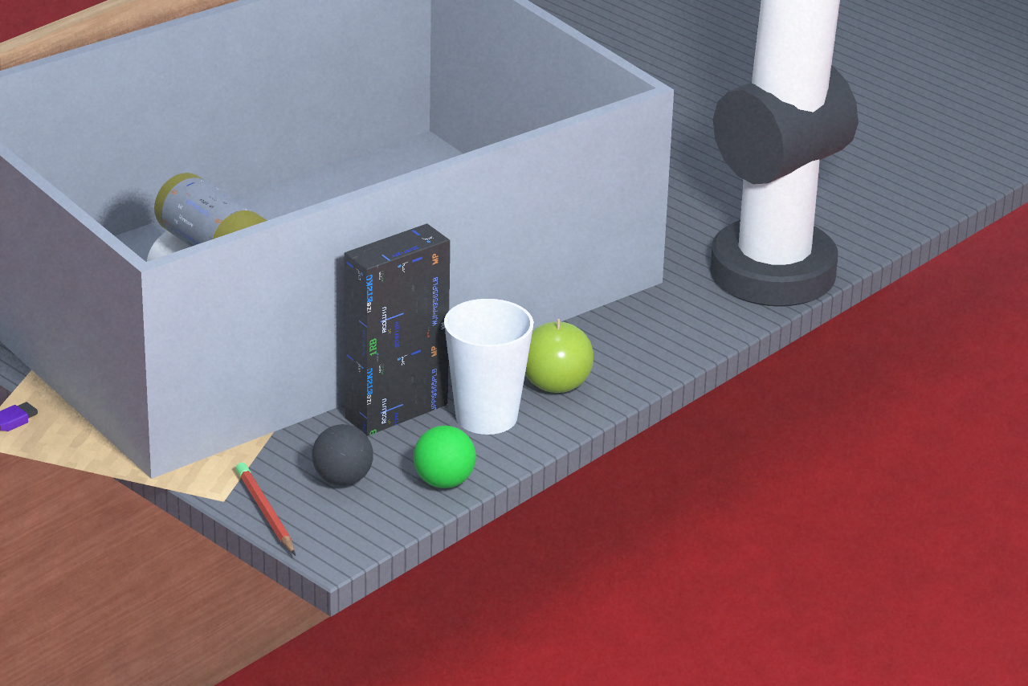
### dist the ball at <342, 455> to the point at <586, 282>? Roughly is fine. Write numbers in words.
Thirty-nine centimetres

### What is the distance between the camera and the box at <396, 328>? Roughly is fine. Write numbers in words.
Two hundred seventy-nine centimetres

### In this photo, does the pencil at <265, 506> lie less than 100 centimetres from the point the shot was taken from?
No

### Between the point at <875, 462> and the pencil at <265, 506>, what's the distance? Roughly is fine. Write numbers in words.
One hundred eighty-five centimetres

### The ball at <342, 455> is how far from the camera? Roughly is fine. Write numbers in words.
Two hundred seventy-three centimetres

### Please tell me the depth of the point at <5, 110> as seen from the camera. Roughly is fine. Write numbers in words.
Two hundred ninety-seven centimetres

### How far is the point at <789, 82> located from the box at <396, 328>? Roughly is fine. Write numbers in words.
Forty-six centimetres

